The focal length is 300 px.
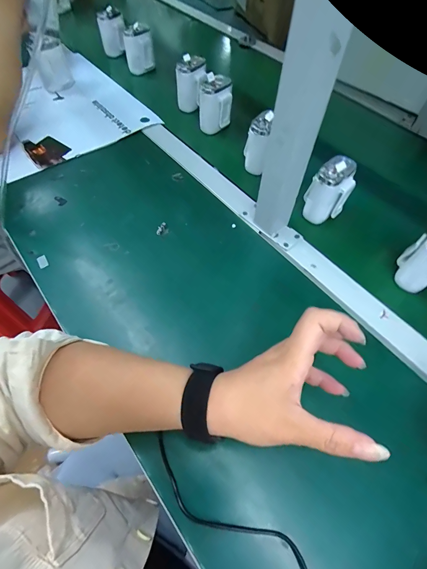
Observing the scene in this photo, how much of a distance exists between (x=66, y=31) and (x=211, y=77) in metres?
0.70

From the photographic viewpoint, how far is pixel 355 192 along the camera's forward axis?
983mm

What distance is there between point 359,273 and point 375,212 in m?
0.21

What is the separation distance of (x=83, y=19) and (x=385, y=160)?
1.10 meters

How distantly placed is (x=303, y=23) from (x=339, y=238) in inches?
34.76

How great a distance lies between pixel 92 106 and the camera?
0.68 m

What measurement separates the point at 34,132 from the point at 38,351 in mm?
518

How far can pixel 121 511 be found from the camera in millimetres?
301

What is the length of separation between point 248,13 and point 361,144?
50.3 cm

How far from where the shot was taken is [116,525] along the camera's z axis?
0.863 ft

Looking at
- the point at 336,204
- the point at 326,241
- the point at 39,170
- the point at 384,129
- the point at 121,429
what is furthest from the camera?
the point at 326,241

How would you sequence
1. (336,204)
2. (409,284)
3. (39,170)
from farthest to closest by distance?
(39,170) > (336,204) > (409,284)

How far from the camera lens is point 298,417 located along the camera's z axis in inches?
8.07

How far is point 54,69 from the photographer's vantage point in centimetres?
62.0

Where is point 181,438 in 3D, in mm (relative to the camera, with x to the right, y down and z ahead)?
(-34, 166, 319)

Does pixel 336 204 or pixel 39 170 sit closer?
pixel 336 204

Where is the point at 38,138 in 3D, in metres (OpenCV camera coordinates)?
(-0.341, -0.284, 0.576)

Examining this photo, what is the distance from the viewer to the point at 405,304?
3.134 feet

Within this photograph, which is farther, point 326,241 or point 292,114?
point 326,241

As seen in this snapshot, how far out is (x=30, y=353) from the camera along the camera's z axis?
0.24 metres

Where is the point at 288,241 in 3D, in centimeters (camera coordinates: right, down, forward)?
(11.0, -6.3, 43.6)

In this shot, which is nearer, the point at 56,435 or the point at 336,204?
the point at 56,435

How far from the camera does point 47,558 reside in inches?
7.43
